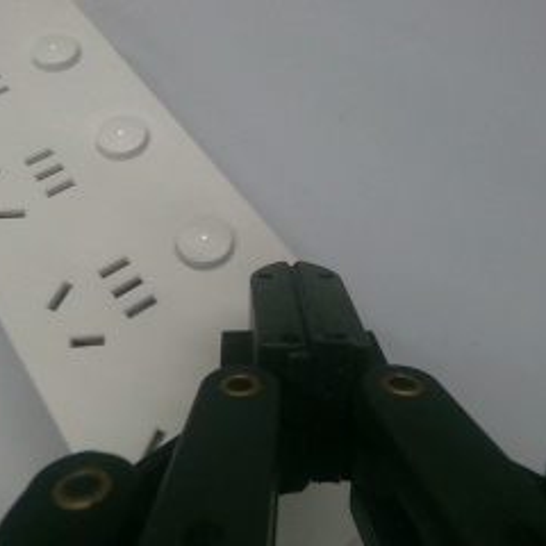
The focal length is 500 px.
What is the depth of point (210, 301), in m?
0.116
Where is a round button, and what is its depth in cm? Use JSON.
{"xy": [208, 235], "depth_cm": 12.3}
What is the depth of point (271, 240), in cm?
12.6
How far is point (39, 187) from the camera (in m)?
0.129
